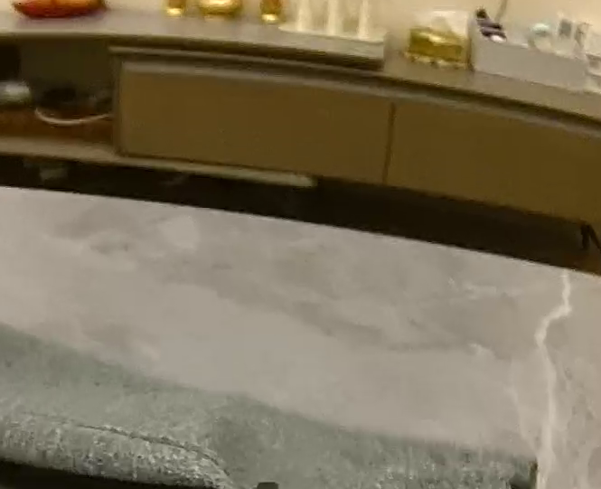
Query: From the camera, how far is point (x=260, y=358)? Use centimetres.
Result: 34.7 cm
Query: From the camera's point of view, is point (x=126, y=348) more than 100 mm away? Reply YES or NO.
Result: YES
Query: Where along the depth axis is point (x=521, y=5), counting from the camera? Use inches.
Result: 59.8 in
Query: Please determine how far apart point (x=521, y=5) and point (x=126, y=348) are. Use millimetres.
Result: 1486 mm
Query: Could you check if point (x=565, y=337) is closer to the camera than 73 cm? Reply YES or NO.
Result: YES
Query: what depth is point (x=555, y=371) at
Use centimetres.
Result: 37.0 cm
